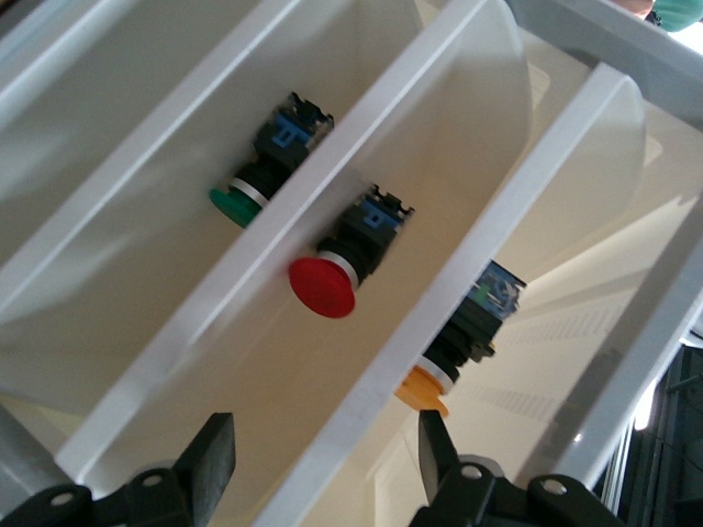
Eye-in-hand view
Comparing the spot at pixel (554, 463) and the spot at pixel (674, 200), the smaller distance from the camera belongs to the spot at pixel (554, 463).
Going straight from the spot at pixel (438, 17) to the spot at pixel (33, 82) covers 18 centimetres.
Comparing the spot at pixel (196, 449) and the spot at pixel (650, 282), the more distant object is the spot at pixel (650, 282).
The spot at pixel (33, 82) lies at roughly 19 centimetres from the camera.
